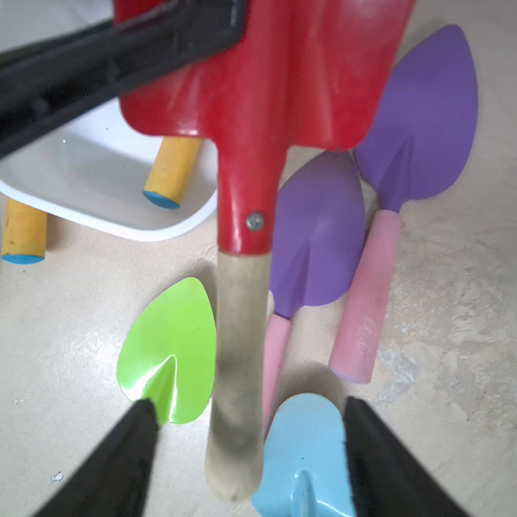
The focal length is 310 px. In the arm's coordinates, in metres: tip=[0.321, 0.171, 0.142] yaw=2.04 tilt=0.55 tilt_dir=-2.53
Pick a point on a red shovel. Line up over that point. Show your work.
Red shovel: at (291, 89)
Going straight down, the gripper lands at: (251, 410)
Error right in the image ≈ 0.012 m
Error up in the image ≈ 0.095 m
Image right, in the arm's axes = (cos(yaw), sin(yaw)) = (cos(2.04), sin(2.04)) = (-0.452, 0.892)
Image up, in the arm's axes = (-sin(yaw), cos(yaw)) = (-0.892, -0.452)
Move = error right · image right + error up · image up = 0.012 · (-0.452, 0.892) + 0.095 · (-0.892, -0.452) = (-0.090, -0.032) m
Goal = tip + move = (0.321, 0.171) + (-0.090, -0.032) = (0.231, 0.139) m
Distance to move = √((-0.090)² + (-0.032)²) = 0.096 m
Lined up before the move (within 0.02 m)? 0.096 ≥ 0.02, so no
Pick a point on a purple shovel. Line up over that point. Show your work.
Purple shovel: at (413, 152)
Going straight down, the gripper lands at: (251, 410)
Error right in the image ≈ 0.104 m
Error up in the image ≈ 0.122 m
Image right, in the arm's axes = (cos(yaw), sin(yaw)) = (cos(2.04), sin(2.04)) = (-0.452, 0.892)
Image up, in the arm's axes = (-sin(yaw), cos(yaw)) = (-0.892, -0.452)
Move = error right · image right + error up · image up = 0.104 · (-0.452, 0.892) + 0.122 · (-0.892, -0.452) = (-0.156, 0.038) m
Goal = tip + move = (0.321, 0.171) + (-0.156, 0.038) = (0.165, 0.209) m
Distance to move = √((-0.156)² + 0.038²) = 0.161 m
Lined up before the move (within 0.02 m)? 0.161 ≥ 0.02, so no
